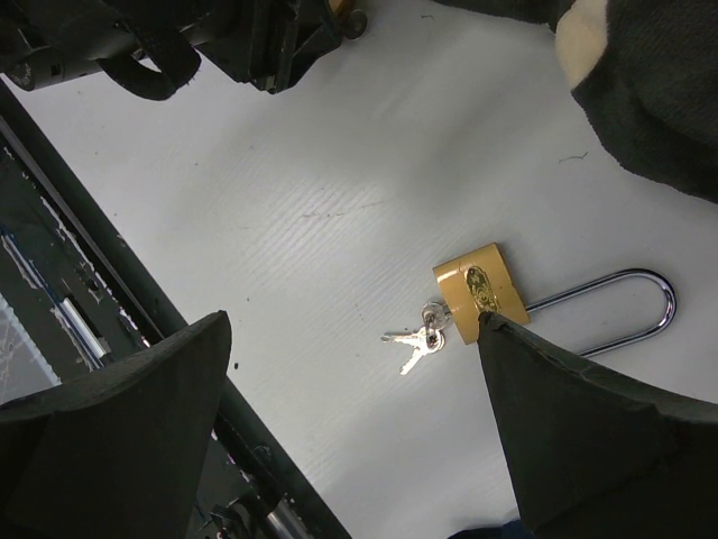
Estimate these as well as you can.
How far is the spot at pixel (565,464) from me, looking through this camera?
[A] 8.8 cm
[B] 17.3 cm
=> [A]
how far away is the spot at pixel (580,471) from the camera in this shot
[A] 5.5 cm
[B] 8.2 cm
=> [B]
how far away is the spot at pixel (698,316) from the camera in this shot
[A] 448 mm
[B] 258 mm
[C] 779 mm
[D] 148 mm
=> [B]
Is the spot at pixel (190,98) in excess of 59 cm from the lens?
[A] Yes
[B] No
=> [B]
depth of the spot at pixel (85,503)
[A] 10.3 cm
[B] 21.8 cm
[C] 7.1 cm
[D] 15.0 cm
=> [C]
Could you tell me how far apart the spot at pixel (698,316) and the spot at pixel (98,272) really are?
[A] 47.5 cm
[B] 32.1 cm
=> [A]
